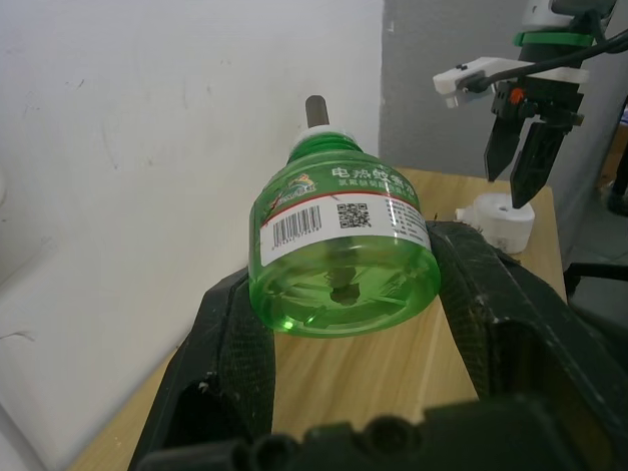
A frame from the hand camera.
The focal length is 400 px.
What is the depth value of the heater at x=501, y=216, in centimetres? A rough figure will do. 38 centimetres
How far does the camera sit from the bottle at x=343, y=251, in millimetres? 75 millimetres
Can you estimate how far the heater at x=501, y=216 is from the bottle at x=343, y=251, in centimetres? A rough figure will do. 35 centimetres
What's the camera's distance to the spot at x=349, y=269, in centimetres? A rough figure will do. 8 centimetres
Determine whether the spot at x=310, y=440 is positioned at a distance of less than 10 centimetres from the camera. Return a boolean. True
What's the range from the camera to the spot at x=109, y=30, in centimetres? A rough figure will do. 25 centimetres
